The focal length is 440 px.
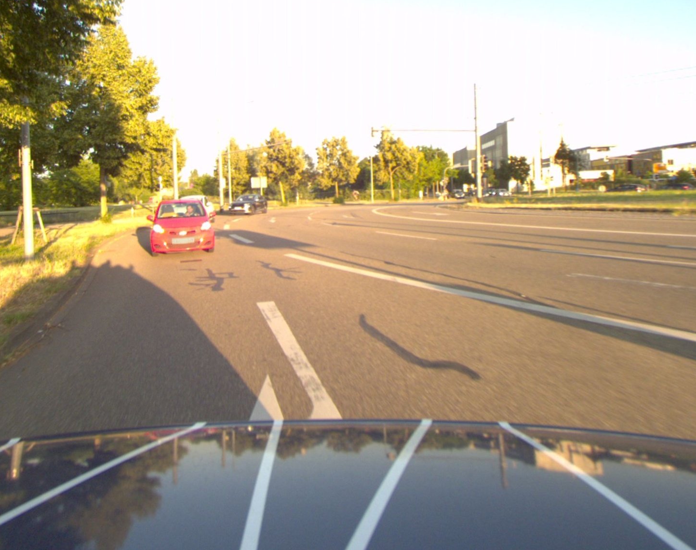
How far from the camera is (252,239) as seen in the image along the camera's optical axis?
14816mm

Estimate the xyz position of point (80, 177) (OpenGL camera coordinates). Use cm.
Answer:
(-3878, 1364, -5673)

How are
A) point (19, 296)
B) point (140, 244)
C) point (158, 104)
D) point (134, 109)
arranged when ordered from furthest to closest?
point (158, 104)
point (134, 109)
point (140, 244)
point (19, 296)

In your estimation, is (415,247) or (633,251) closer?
(633,251)

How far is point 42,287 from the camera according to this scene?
720 centimetres

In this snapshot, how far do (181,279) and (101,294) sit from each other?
5.13ft

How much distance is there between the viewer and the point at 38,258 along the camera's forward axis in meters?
10.5

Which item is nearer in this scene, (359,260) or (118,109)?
(359,260)

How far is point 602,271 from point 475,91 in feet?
88.3

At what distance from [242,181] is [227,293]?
159ft

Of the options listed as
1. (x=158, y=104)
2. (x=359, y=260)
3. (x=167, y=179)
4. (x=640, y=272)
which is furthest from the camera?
(x=167, y=179)

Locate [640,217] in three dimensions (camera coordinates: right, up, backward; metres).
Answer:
(9.98, 2.17, -17.10)

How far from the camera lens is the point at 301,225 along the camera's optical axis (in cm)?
2028

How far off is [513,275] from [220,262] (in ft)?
20.3

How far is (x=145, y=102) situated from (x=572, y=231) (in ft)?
66.5

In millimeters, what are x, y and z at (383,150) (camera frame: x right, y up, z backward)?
(4705, 18256, -63618)

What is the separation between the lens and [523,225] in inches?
639

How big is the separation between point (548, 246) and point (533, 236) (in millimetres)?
2049

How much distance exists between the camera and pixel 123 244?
14.6 meters

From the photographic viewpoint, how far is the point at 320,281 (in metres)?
8.11

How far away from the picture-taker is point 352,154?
2160 inches

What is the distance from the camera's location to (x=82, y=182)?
192 feet
